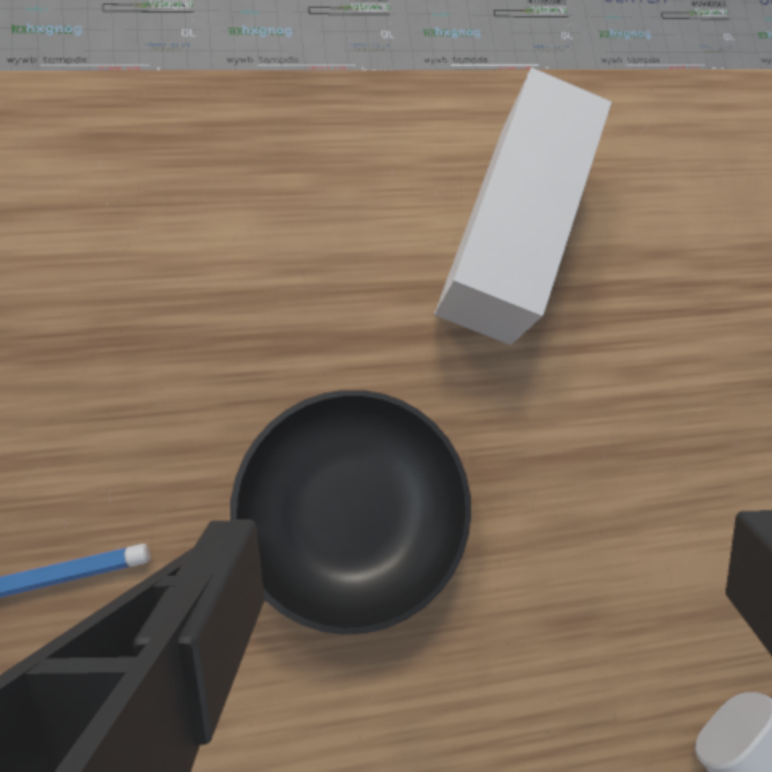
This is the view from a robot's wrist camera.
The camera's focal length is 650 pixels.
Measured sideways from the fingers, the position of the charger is 14 cm to the right.
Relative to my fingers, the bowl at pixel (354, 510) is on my left.
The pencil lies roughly 27 cm from the fingertips.
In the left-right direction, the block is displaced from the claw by 4 cm to the right.
